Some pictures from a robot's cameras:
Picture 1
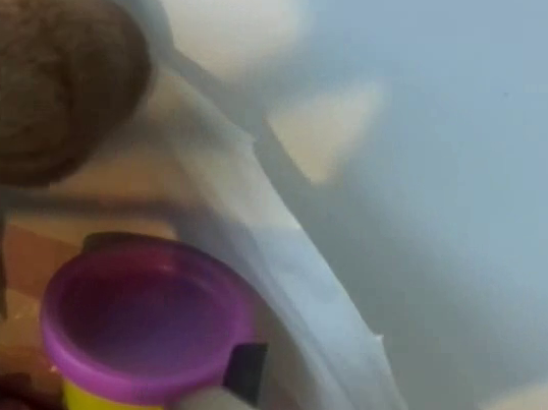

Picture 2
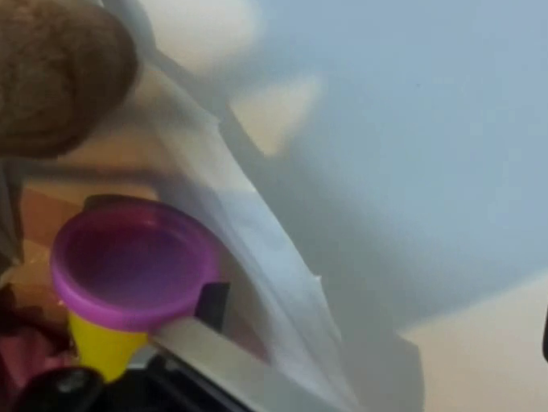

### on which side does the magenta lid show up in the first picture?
Left.

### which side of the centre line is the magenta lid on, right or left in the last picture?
Left.

